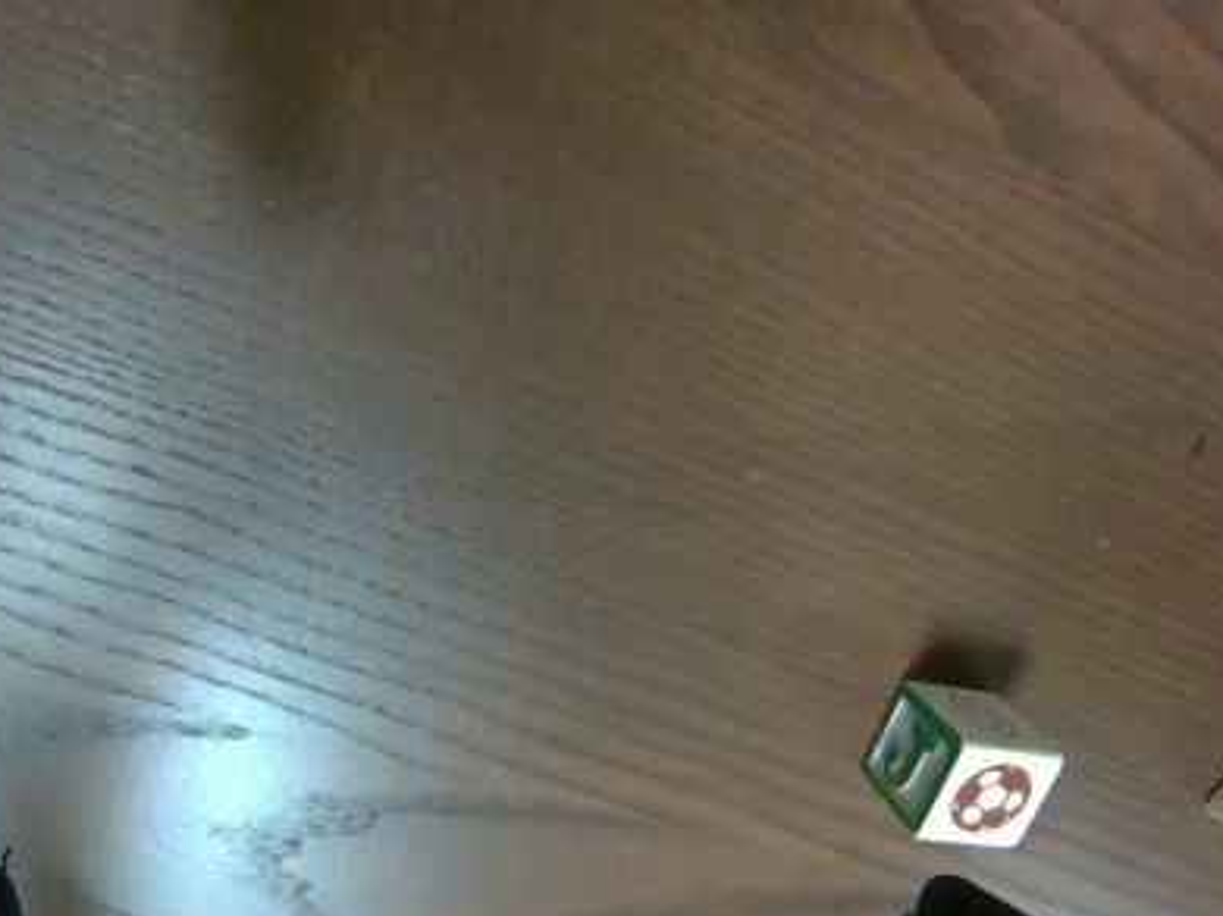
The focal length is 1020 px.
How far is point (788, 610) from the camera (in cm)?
25.1
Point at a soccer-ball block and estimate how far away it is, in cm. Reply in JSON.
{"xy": [964, 766], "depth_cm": 24.2}
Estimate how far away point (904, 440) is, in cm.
23.6
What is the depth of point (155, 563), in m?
0.219
